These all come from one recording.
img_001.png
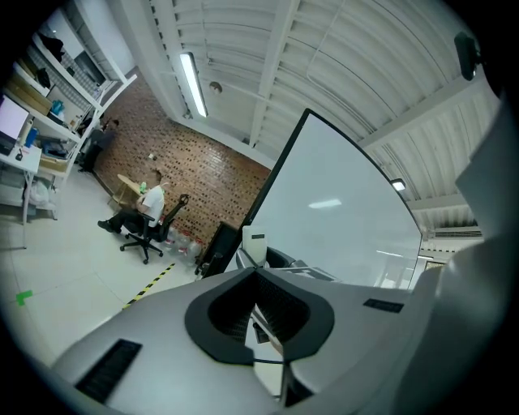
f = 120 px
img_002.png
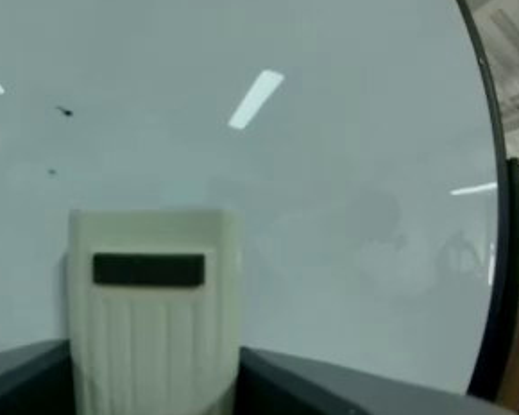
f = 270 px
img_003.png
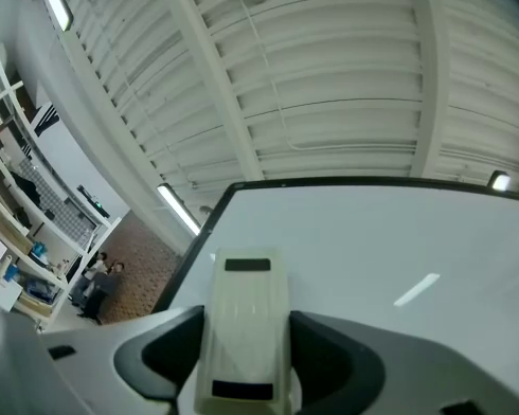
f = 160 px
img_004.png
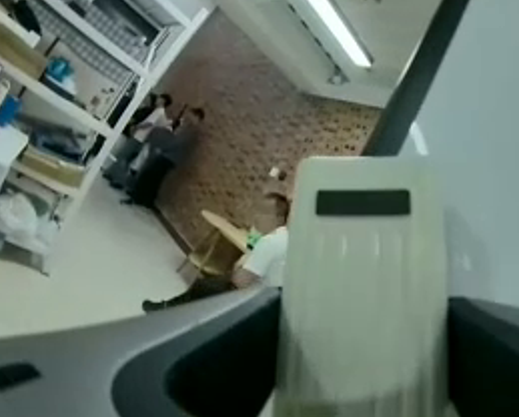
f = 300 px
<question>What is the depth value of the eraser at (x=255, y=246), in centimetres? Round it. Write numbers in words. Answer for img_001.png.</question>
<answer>twenty-six centimetres</answer>
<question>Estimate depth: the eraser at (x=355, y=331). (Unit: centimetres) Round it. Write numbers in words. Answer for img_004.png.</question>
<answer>nine centimetres</answer>
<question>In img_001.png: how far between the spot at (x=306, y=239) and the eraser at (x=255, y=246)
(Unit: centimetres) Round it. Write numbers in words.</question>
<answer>sixteen centimetres</answer>
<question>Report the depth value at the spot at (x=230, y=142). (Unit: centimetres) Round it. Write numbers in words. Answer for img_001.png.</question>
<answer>two hundred fifty-seven centimetres</answer>
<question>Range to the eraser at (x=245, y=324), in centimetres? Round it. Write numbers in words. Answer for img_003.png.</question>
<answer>eight centimetres</answer>
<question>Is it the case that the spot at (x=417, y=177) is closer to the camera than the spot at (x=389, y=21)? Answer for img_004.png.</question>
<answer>yes</answer>
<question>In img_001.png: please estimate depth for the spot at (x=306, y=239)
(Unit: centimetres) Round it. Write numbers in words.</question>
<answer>thirty-three centimetres</answer>
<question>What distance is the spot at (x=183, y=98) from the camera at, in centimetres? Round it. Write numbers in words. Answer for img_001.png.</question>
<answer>two hundred four centimetres</answer>
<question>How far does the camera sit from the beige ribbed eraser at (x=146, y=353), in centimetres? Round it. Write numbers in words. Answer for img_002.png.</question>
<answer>seven centimetres</answer>
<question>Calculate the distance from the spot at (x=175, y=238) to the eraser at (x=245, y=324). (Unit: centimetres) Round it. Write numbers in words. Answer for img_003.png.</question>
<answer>three hundred twenty-nine centimetres</answer>
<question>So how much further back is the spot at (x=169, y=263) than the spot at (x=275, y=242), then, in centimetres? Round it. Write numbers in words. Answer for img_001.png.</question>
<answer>one hundred thirty-two centimetres</answer>
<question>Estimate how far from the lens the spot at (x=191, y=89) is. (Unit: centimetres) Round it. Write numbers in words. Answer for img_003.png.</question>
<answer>one hundred twenty-five centimetres</answer>
